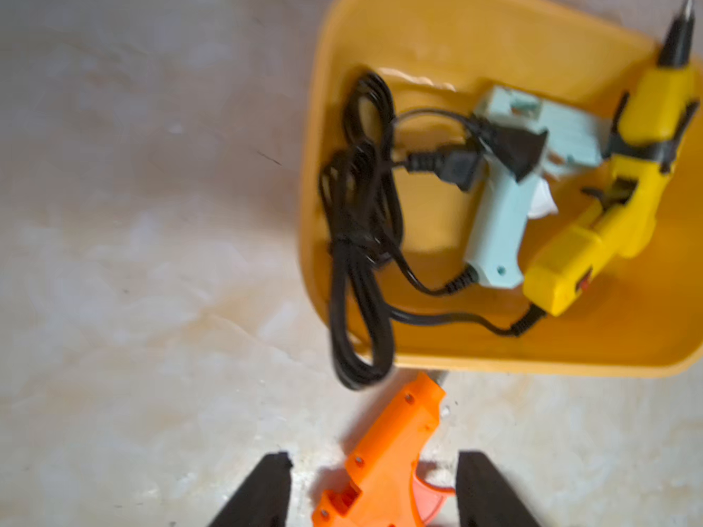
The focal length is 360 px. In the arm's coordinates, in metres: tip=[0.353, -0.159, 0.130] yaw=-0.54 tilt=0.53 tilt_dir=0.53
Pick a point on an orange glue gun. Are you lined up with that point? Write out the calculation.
Orange glue gun: at (385, 504)
Where the gripper would land: (316, 359)
Gap right in the picture ≈ 0.036 m
Gap up in the picture ≈ -0.074 m
Picture right, in the arm's axes = (cos(yaw), sin(yaw)) = (cos(-0.54), sin(-0.54)) = (0.858, -0.514)
Picture up, in the arm's axes = (-sin(yaw), cos(yaw)) = (0.514, 0.858)
Move = gap right × picture right + gap up × picture up = 0.036 × (0.858, -0.514) + (-0.074) × (0.514, 0.858) = (-0.007, -0.082) m
New position = tip + move = (0.353, -0.159) + (-0.007, -0.082) = (0.346, -0.241) m
Length of the move = √((-0.007)² + (-0.082)²) = 0.082 m
Lined up (within 0.02 m)? 0.082 ≥ 0.02, so no
